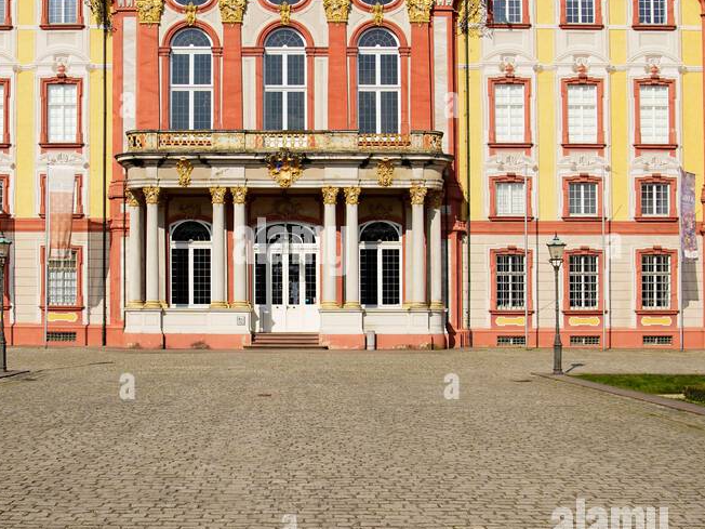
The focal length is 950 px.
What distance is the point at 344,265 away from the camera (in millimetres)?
41056

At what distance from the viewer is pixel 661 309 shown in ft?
143

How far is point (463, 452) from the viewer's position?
12369 millimetres

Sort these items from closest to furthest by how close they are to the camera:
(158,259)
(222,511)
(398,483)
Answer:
(222,511)
(398,483)
(158,259)

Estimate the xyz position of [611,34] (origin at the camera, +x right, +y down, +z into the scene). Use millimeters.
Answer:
(11609, -10352, 44093)

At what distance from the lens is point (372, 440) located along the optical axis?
1348 cm

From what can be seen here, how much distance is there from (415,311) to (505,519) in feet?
104

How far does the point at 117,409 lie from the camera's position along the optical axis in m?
17.2

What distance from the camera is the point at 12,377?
2447 centimetres

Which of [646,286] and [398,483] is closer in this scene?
[398,483]

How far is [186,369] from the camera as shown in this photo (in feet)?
90.7

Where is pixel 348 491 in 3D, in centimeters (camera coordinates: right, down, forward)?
(-4, 230, 957)

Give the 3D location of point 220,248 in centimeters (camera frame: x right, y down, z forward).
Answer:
(-562, -68, 3995)

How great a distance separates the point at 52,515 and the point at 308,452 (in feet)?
14.9

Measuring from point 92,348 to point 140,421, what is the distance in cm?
2505

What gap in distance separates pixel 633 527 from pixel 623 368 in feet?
72.7

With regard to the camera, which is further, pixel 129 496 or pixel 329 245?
pixel 329 245

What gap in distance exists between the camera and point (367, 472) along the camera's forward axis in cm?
1081

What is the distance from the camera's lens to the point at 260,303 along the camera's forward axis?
41382mm

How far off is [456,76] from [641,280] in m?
12.3

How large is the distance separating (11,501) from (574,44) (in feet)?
129

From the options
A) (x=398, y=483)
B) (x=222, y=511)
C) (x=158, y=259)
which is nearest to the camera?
(x=222, y=511)

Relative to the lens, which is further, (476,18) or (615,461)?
(476,18)
